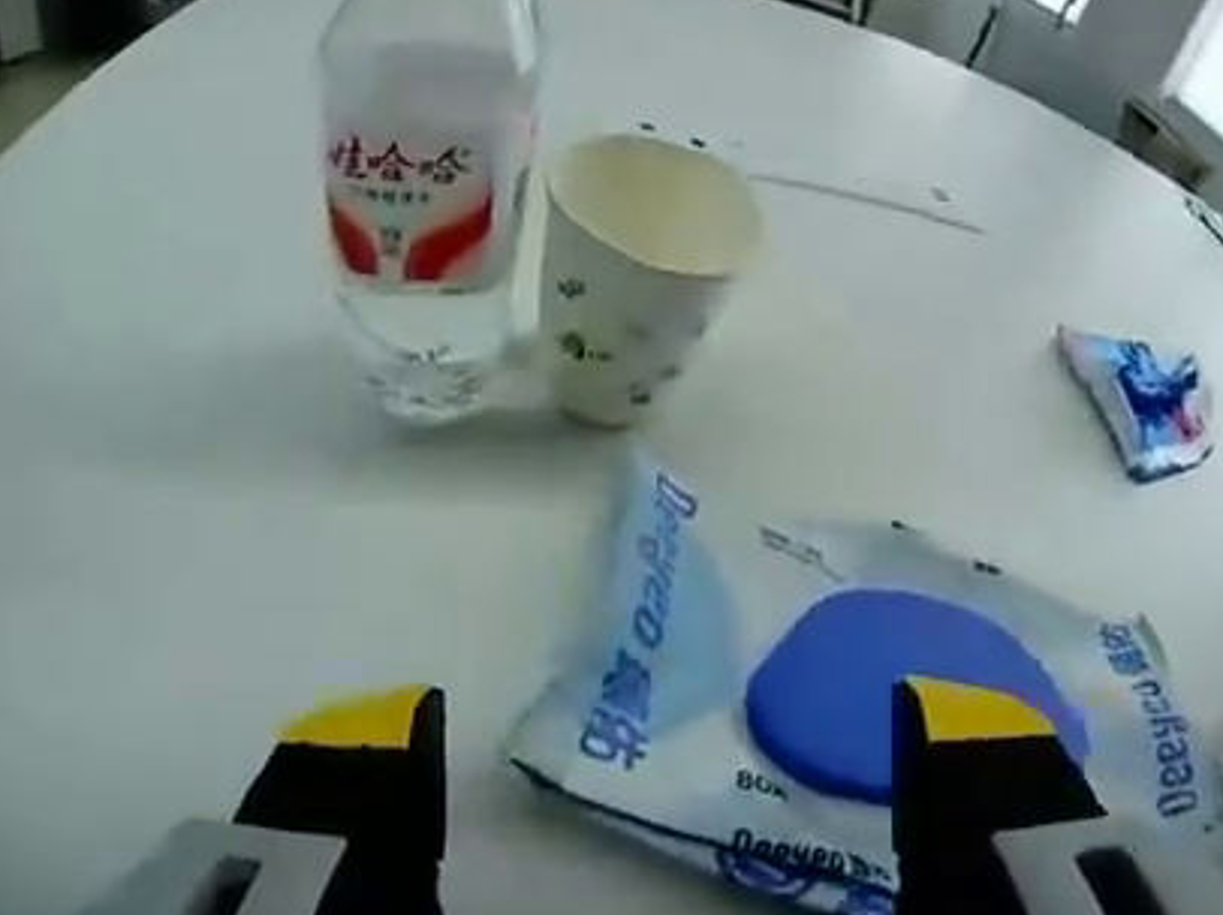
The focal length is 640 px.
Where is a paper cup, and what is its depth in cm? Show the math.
Pixel: (655, 230)
Opposite edges: (638, 419), (660, 143)
Apparent span = √((660 − 638)² + (419 − 143)²) = 277 px
Actual span ≈ 9.2 cm
Depth = focal length × actual span / apparent span = 640 × 9.2 / 277 = 21.3 cm
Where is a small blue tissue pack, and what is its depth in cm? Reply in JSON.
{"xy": [1149, 389], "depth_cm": 30.5}
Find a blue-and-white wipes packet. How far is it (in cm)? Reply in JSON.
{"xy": [640, 732], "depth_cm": 12.7}
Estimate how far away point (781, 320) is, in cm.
28.4
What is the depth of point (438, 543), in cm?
17.7
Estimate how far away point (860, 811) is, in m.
0.124
